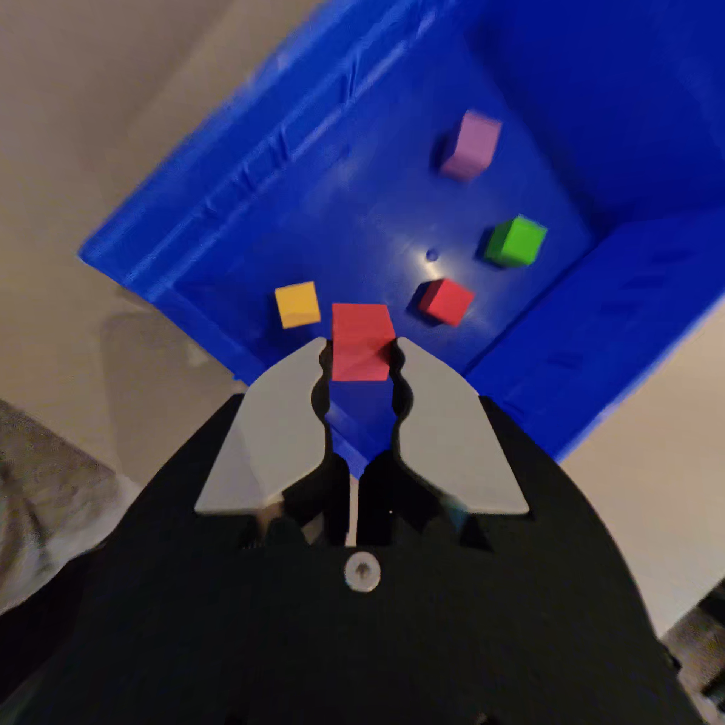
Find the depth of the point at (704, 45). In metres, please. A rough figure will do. Its depth is about 0.15 m.
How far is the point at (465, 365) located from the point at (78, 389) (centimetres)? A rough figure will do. About 28 cm apart.
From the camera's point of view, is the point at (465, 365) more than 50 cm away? No
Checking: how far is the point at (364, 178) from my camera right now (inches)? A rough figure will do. About 8 in.
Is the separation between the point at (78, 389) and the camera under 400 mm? Yes
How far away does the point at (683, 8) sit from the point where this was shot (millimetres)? Depth: 146 mm.
